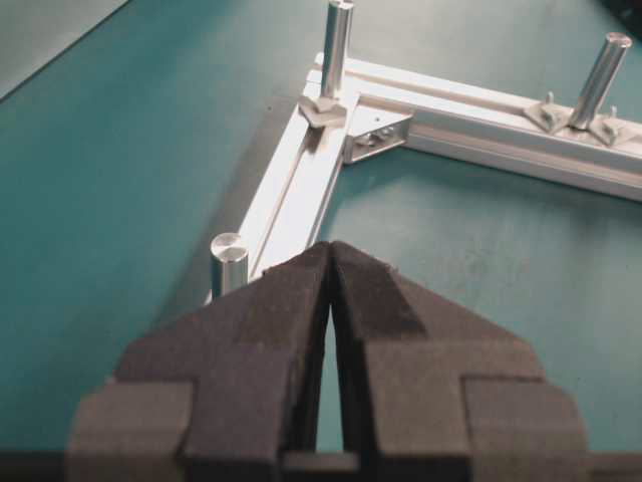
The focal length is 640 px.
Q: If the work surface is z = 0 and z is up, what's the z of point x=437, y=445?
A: 17.1 cm.
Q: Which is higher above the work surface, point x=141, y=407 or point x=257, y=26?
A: Point x=141, y=407.
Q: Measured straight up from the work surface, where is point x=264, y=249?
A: 1.8 cm.
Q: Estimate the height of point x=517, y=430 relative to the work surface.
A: 17.1 cm.
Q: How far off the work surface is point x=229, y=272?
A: 7.7 cm.
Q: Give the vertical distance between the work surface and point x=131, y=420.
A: 16.8 cm.
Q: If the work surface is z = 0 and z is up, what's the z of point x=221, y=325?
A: 15.9 cm.
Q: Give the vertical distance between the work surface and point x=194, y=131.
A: 0.0 cm.
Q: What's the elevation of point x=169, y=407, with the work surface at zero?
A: 16.7 cm.
